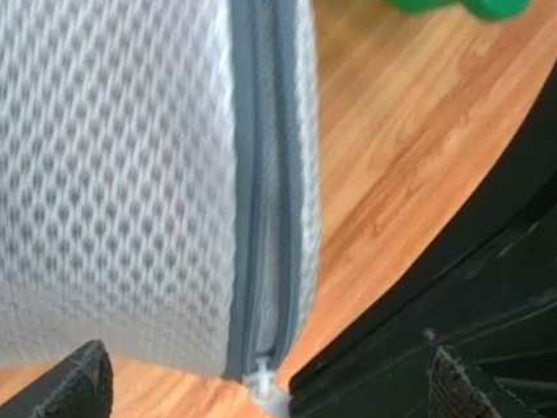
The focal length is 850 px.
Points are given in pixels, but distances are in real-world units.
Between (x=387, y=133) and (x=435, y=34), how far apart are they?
0.058 metres

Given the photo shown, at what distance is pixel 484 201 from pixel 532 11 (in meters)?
0.305

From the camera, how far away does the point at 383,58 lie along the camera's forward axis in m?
0.397

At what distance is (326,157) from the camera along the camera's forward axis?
375mm

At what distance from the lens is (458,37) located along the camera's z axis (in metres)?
0.421

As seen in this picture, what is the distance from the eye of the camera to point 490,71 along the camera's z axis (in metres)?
0.432

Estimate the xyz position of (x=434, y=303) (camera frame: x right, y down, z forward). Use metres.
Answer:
(0.032, 0.020, 0.177)

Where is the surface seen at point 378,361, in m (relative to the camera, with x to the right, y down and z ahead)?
(0.021, 0.033, 0.182)

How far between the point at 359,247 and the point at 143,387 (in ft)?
0.385

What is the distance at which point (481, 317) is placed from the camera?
0.550 feet

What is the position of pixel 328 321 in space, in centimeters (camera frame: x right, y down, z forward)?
(2.2, 5.0, 37.0)

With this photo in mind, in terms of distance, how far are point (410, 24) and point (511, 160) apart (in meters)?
0.244

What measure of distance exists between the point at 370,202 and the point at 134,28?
25.6cm

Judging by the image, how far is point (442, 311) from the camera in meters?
0.175

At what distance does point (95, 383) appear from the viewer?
131 mm

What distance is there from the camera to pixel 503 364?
0.584ft

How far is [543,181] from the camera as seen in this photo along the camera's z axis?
16.6 cm
